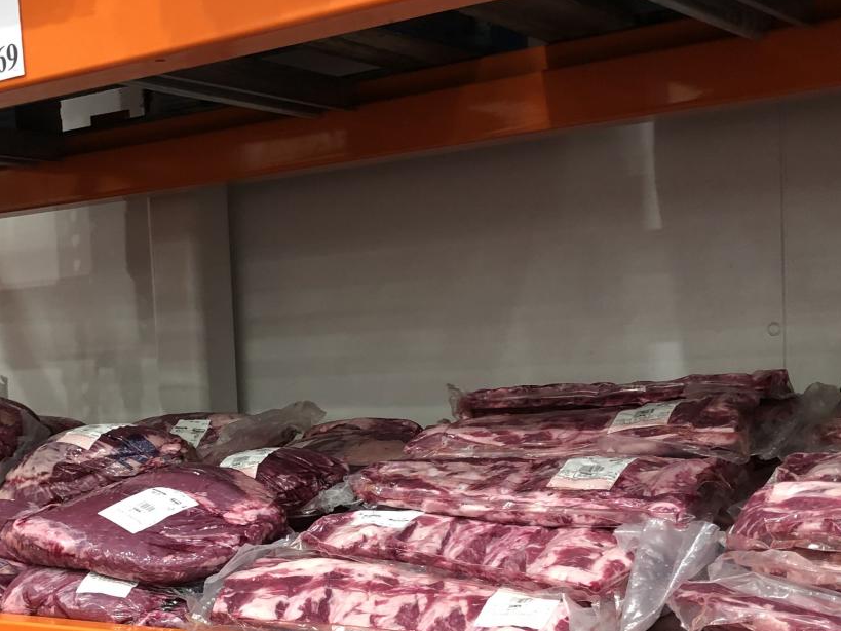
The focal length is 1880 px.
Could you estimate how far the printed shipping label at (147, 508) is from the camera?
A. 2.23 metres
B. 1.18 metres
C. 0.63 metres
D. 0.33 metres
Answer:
A. 2.23 metres
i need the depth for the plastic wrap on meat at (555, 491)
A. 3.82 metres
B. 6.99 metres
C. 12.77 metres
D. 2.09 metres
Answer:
D. 2.09 metres
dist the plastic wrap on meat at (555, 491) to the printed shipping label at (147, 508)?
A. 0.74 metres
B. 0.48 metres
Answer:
B. 0.48 metres
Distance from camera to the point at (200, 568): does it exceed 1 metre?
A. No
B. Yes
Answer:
B. Yes
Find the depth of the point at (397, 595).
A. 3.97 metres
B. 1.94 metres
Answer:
B. 1.94 metres
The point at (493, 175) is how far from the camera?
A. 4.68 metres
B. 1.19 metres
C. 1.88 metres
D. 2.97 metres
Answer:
D. 2.97 metres
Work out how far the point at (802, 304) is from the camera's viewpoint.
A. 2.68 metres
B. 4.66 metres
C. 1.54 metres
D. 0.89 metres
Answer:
A. 2.68 metres
